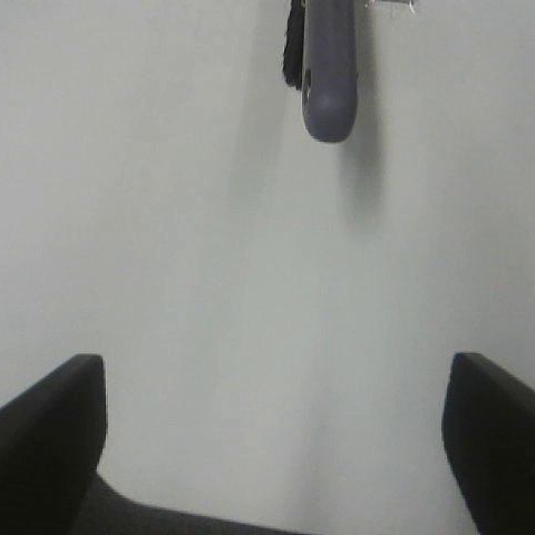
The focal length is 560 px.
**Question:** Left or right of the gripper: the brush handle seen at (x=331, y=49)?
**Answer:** Right for the brush handle seen at (x=331, y=49).

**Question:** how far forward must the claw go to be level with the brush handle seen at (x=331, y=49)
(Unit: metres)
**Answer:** Approximately 0.184 m.

